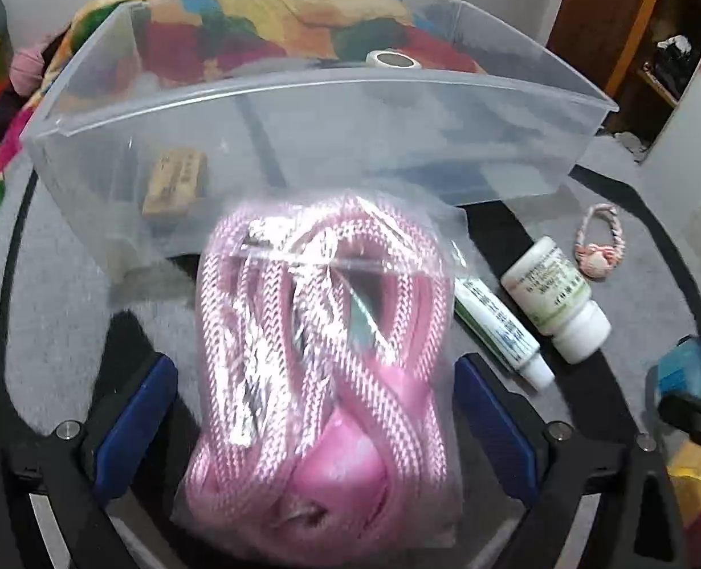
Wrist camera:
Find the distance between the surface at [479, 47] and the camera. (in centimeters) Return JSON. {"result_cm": 20.8}
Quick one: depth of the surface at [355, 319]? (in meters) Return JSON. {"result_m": 0.094}
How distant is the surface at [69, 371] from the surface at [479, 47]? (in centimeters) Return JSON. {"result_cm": 31.5}
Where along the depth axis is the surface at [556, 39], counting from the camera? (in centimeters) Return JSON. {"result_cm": 155.7}
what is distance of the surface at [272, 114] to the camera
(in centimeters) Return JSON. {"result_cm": 8.9}
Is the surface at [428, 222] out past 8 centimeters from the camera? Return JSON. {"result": true}
